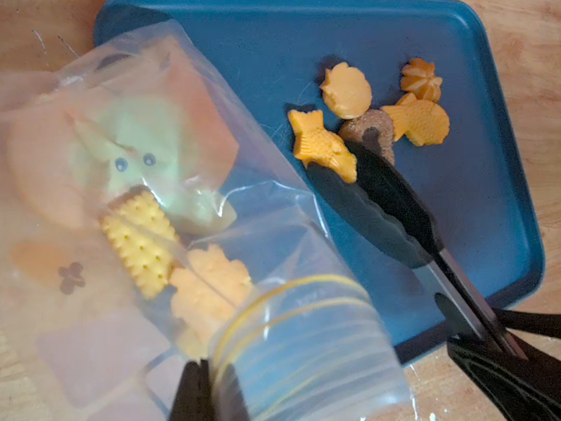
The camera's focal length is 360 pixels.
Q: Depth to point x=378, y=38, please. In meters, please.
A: 0.325 metres.
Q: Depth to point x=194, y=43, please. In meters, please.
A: 0.228 metres.
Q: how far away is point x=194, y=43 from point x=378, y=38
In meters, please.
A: 0.175 metres.
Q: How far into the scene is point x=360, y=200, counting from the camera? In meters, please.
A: 0.254 metres.
